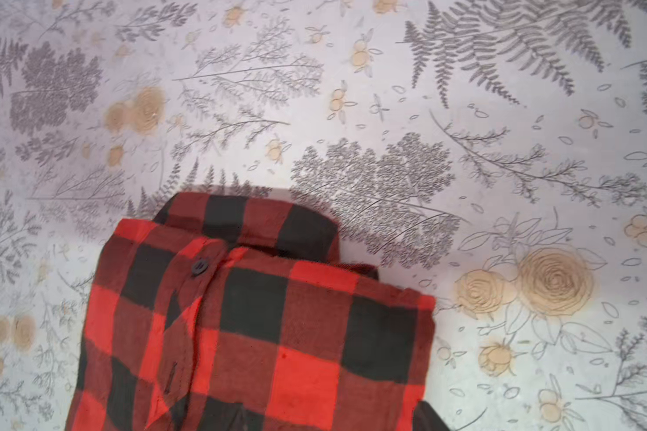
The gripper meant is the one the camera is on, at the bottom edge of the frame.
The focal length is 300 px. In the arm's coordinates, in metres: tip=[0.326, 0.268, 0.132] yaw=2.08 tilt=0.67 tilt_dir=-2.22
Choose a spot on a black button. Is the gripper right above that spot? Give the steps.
Black button: at (200, 265)
Where the gripper would land: (369, 367)
Error right in the picture: about -0.110 m
Error up in the picture: about 0.058 m
Picture right, in the arm's axes = (cos(yaw), sin(yaw)) = (cos(2.08), sin(2.08)) = (-0.487, 0.873)
Picture up, in the arm's axes = (-sin(yaw), cos(yaw)) = (-0.873, -0.487)
Move = error right * picture right + error up * picture up = -0.110 * (-0.487, 0.873) + 0.058 * (-0.873, -0.487) = (0.003, -0.124) m
Target = tip + move = (0.326, 0.268) + (0.003, -0.124) = (0.329, 0.144) m
Distance to move = sqrt(0.003^2 + (-0.124)^2) = 0.124 m
Lined up (within 0.02 m)? 0.124 >= 0.02, so no
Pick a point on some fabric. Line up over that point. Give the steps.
Fabric: at (218, 323)
Where the gripper would land: (369, 367)
Error right in the picture: about -0.094 m
Error up in the picture: about 0.023 m
Picture right, in the arm's axes = (cos(yaw), sin(yaw)) = (cos(2.08), sin(2.08)) = (-0.487, 0.873)
Picture up, in the arm's axes = (-sin(yaw), cos(yaw)) = (-0.873, -0.487)
Move = error right * picture right + error up * picture up = -0.094 * (-0.487, 0.873) + 0.023 * (-0.873, -0.487) = (0.026, -0.093) m
Target = tip + move = (0.326, 0.268) + (0.026, -0.093) = (0.352, 0.175) m
Distance to move = sqrt(0.026^2 + (-0.093)^2) = 0.097 m
Lined up before moving (within 0.02 m)? 0.097 >= 0.02, so no
